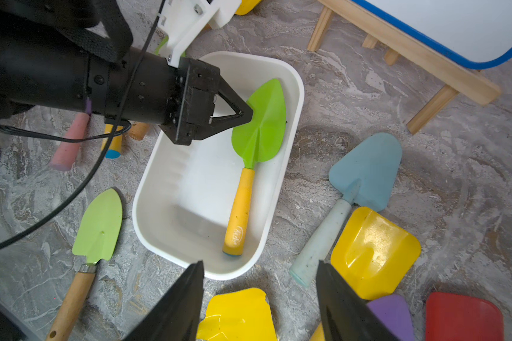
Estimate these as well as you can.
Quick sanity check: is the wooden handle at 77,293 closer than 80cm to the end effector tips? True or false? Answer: true
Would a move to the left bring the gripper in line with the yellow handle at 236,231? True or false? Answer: true
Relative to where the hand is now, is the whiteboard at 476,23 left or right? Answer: right
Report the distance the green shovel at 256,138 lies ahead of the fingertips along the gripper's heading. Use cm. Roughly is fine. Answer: 18cm
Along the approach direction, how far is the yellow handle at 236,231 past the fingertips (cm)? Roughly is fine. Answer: 12cm
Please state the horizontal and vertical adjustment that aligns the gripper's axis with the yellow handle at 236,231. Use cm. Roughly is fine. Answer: left: 3cm, then down: 9cm
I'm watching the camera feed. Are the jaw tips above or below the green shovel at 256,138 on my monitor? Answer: below
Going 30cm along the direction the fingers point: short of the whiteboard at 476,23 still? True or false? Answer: false
